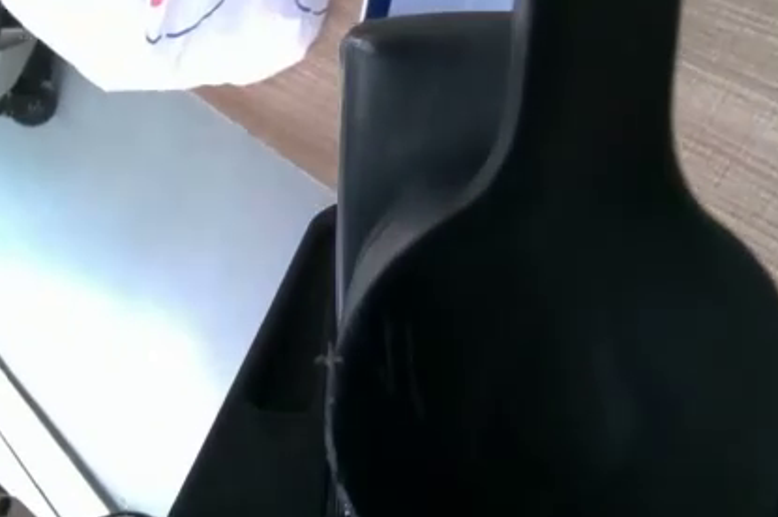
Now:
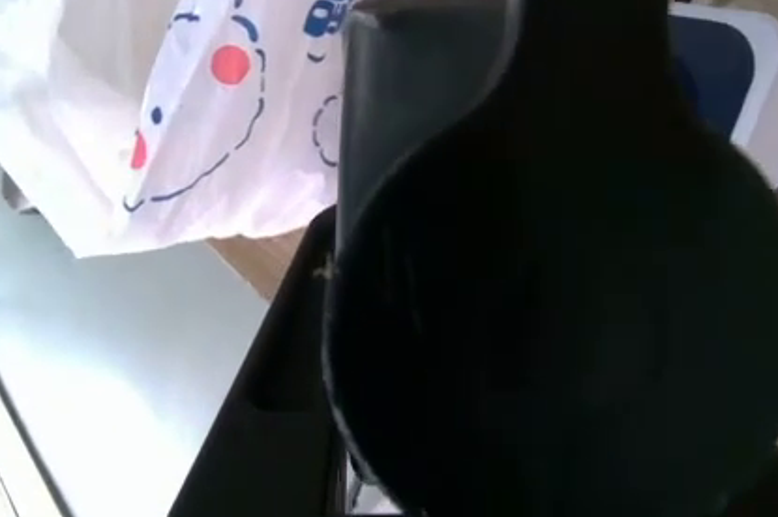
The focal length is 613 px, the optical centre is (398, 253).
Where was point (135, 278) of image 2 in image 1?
[94, 195]
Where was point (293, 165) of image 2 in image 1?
[274, 10]
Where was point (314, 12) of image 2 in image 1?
out of view
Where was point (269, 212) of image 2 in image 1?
[256, 52]
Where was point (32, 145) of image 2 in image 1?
[45, 8]
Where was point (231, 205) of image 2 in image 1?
[227, 43]
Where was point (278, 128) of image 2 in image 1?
out of view
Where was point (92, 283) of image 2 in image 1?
[50, 205]
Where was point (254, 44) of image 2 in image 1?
out of view
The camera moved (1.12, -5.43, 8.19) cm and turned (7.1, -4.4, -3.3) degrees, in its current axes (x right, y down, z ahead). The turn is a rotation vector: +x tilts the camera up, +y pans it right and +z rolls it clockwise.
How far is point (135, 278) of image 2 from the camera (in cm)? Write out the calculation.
Match in image 1: (94, 195)
Lens distortion: small
Without the rotation = (94, 195) rotated by (-7.1, 4.4, 3.3) degrees = (154, 256)
Disparity in y = 256 − 278 = -22 px
Pixels from centre = 256 − 253 = 3 px
Depth = (focal length × move down − pixels from centre × move ahead) ÷ disparity = (613 × (-5.43) − 3 × 8.19) ÷ (-22) = (-3328.59 − 24.57) ÷ (-22) = -3353.16 ÷ (-22) = 152.4 cm
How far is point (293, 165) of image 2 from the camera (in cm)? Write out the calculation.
Match in image 1: (274, 10)
Lens distortion: small
Without the rotation = (274, 10) rotated by (-7.1, 4.4, 3.3) degrees = (338, 91)
Disparity in y = 91 − 165 = -74 px
Pixels from centre = 91 − 253 = -162 px
Depth = (focal length × move down − pixels from centre × move ahead) ÷ disparity = (613 × (-5.43) − (-162) × 8.19) ÷ (-74) = (-3328.59 − (-1326.78)) ÷ (-74) = -2001.81 ÷ (-74) = 27.1 cm
